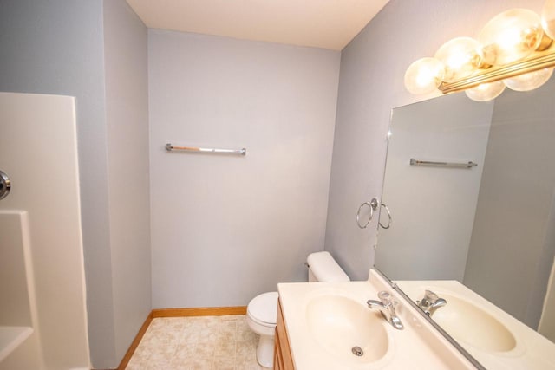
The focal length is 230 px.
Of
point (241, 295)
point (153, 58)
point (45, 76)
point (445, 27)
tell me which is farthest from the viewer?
point (241, 295)

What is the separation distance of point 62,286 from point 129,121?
1.09 metres

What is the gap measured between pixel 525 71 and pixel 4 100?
88.1 inches

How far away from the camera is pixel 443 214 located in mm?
899

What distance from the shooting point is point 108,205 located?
133 centimetres

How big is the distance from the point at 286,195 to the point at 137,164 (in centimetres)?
119

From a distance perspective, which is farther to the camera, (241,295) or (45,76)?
(241,295)

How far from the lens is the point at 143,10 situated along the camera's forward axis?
149 centimetres

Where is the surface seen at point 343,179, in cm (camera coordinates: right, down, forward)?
(52, -4, 178)

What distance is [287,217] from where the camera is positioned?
206 cm

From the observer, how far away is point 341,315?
1118 mm

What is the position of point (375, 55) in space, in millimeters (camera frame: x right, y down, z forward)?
(603, -804, 1410)

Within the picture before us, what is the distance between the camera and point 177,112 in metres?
1.81

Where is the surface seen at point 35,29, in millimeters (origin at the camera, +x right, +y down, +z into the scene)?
(-1259, -811, 1186)

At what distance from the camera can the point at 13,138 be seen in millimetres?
1262

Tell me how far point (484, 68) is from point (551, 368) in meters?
0.85

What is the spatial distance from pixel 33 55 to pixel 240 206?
1.52 m

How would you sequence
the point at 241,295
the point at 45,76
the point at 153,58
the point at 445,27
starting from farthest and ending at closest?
1. the point at 241,295
2. the point at 153,58
3. the point at 45,76
4. the point at 445,27

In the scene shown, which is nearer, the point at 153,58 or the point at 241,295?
the point at 153,58

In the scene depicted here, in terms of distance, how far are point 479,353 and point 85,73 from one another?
81.5 inches

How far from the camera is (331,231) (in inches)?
77.8

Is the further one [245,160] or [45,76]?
[245,160]

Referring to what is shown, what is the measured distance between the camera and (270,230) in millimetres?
2055
